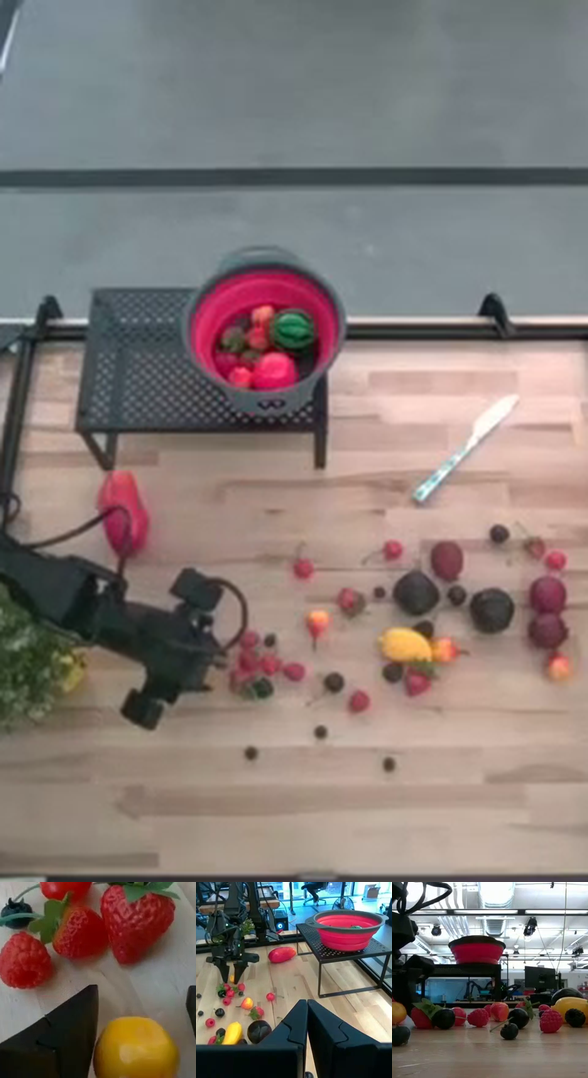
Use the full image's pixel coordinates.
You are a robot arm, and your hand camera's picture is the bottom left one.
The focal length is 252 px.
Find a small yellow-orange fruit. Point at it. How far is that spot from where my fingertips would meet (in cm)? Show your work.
Where the fingertips would meet: pixel (144, 996), depth ≈ 11.0 cm
Small yellow-orange fruit: pixel (135, 1051), depth ≈ 7.9 cm
Ahead = object depth − fingertip depth = 7.9 − 11.0 = -3.1 cm
Right of the fingertips ≈ -0.6 cm
Down from the fingertips ≈ 1.2 cm
Straight-line distance = √(ahead² + right² + down²) = √((-3.1)² + (-0.6)² + 1.2²) = 3.4 cm
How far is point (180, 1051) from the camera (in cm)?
9.9
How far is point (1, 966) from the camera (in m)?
0.105
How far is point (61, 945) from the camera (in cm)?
10.8
